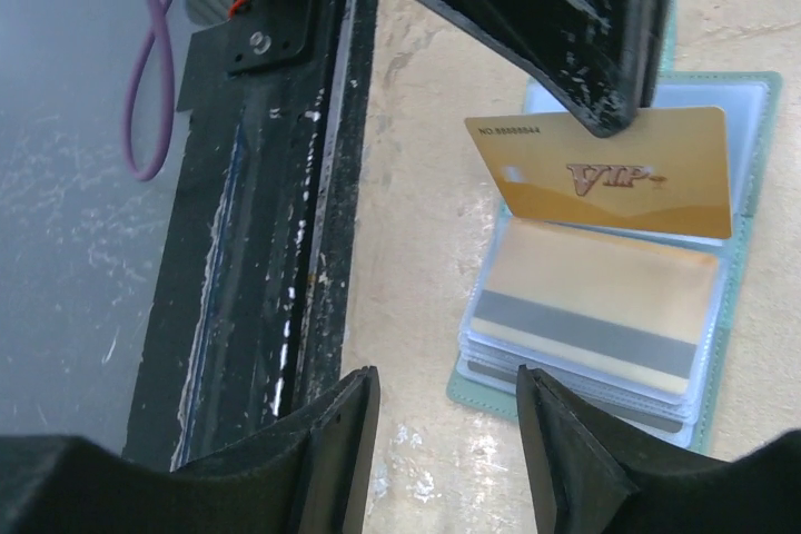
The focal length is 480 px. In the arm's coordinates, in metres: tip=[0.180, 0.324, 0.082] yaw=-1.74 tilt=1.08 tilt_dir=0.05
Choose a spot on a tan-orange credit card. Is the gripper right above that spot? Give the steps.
Tan-orange credit card: at (638, 180)
Where the gripper would land: (506, 399)
Offset right in the image ≈ 0.062 m
Offset up in the image ≈ 0.063 m
Image right, in the arm's axes = (cos(yaw), sin(yaw)) = (cos(-1.74), sin(-1.74)) = (-0.168, -0.986)
Image up, in the arm's axes = (-sin(yaw), cos(yaw)) = (0.986, -0.168)
Move = offset right · image right + offset up · image up = 0.062 · (-0.168, -0.986) + 0.063 · (0.986, -0.168) = (0.052, -0.072) m
New position = tip + move = (0.180, 0.324) + (0.052, -0.072) = (0.232, 0.252) m
Distance to move = √(0.052² + (-0.072)²) = 0.089 m
Lined up (within 0.02 m)? 0.089 ≥ 0.02, so no
